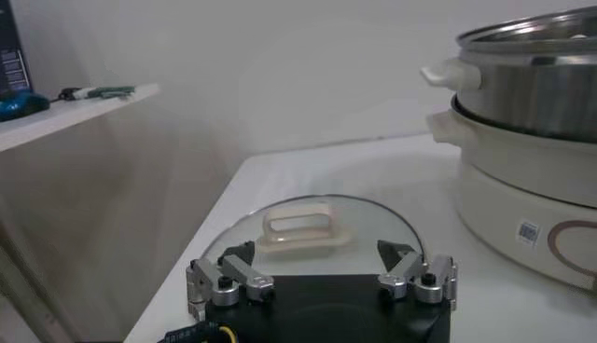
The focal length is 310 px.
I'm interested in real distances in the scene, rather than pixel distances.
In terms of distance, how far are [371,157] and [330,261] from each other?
1.009 ft

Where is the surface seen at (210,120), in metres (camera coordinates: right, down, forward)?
(-0.213, -0.126, 0.717)

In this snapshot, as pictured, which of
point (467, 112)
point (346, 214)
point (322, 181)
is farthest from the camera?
point (322, 181)

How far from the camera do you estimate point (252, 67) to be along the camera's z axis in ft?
2.163

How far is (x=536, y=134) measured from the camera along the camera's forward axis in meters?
0.246

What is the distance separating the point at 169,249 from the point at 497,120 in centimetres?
87.6

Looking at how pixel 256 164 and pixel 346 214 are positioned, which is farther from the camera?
pixel 256 164

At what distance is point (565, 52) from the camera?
0.696 ft

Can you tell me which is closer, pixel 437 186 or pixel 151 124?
pixel 437 186

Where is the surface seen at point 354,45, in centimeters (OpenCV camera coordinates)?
(10.9, -26.3, 62.2)

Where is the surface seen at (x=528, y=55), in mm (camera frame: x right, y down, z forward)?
(174, -91, 233)

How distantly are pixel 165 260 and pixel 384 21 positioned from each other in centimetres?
85.4

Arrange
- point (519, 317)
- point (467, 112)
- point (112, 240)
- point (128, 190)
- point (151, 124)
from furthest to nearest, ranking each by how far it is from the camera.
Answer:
point (112, 240), point (128, 190), point (151, 124), point (467, 112), point (519, 317)

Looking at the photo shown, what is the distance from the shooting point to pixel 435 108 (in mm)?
661

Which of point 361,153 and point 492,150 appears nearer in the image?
point 492,150

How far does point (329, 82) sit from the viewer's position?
658 millimetres

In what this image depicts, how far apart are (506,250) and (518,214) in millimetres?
45

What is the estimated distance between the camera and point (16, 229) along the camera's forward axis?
2.981 ft

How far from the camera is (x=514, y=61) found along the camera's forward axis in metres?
0.244

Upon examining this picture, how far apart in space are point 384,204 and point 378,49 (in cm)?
34.2

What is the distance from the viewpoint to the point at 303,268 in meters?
0.361

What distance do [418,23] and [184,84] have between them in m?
0.509

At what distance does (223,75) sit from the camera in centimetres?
67.2
